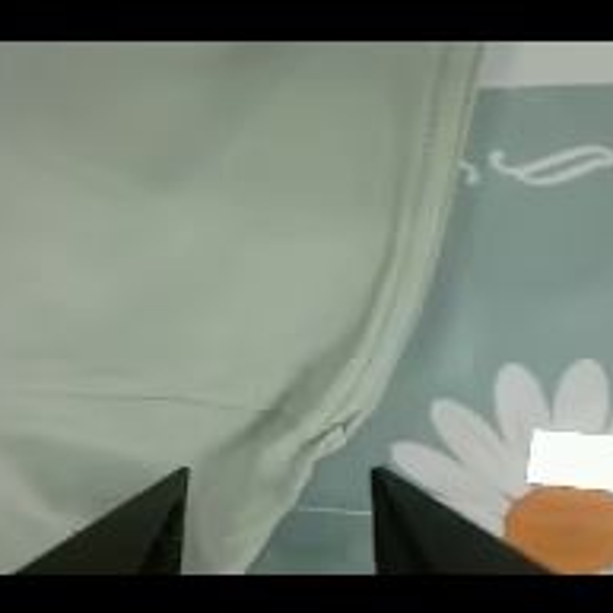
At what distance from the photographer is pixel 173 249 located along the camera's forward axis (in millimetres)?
229

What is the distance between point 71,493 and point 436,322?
0.158 m

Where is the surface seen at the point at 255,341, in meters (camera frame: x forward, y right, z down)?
(0.237, -0.017, 0.011)

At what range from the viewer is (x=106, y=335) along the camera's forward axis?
24.6cm

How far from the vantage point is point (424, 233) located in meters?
0.212

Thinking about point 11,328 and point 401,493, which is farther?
point 11,328

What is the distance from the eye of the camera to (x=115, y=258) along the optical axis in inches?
9.19

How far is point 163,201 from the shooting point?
0.223 meters

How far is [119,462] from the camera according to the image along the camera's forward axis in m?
0.267

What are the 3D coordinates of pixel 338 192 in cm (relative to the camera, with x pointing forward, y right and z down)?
(21.2, 0.9, -3.3)

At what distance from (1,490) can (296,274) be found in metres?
0.157

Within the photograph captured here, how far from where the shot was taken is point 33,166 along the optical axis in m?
0.227

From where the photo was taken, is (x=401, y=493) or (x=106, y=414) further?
(x=106, y=414)

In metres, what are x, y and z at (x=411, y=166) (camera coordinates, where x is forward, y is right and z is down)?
(0.206, 0.029, -0.039)

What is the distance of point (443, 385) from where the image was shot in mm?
230

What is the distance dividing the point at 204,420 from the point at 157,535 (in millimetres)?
99

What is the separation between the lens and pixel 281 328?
233mm

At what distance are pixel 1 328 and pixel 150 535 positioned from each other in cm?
13.4

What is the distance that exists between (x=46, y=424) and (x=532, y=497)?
17.5cm

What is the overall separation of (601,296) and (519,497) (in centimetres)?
7.6
